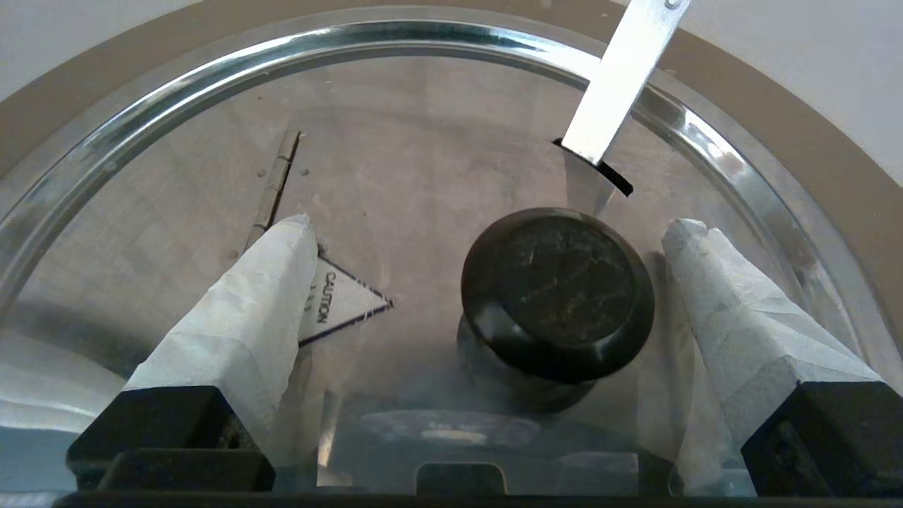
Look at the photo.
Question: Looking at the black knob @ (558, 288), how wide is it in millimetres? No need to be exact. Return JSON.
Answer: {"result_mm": 44}

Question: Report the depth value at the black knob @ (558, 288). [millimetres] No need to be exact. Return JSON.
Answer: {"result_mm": 102}

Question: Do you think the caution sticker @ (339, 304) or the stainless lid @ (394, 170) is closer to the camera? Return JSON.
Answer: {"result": "caution sticker"}

